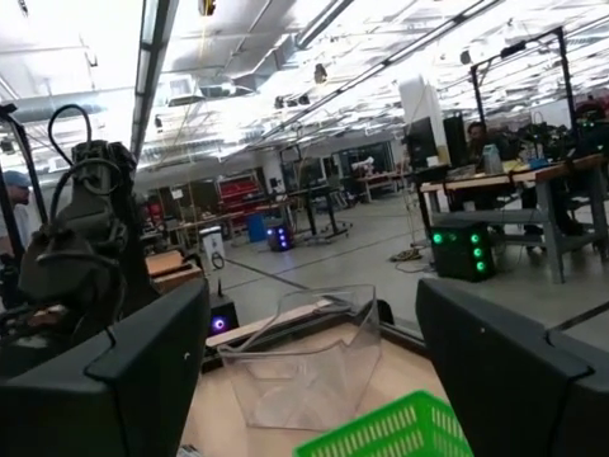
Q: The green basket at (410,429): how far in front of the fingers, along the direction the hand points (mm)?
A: Close to 216mm.
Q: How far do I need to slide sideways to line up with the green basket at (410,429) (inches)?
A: I'd say 4.7in right.
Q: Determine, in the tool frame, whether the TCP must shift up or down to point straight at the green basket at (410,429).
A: It's down.
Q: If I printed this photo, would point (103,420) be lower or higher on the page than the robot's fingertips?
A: Point (103,420) is lower in the photo.
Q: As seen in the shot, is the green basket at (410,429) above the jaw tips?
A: No.
